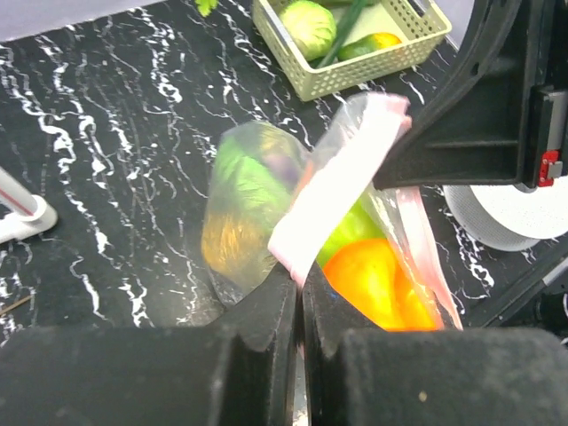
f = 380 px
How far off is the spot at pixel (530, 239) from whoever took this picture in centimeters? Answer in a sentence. The spot at pixel (530, 239) sits about 58.5 cm away.
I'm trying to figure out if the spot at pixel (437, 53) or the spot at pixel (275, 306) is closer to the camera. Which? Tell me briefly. Should be the spot at pixel (275, 306).
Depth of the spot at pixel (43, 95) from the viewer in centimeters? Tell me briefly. Roughly 56.9 cm from the viewpoint.
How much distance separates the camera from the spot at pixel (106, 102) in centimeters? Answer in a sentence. That's 58.0 cm.
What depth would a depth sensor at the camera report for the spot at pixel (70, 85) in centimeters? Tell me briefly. About 58.2 cm.
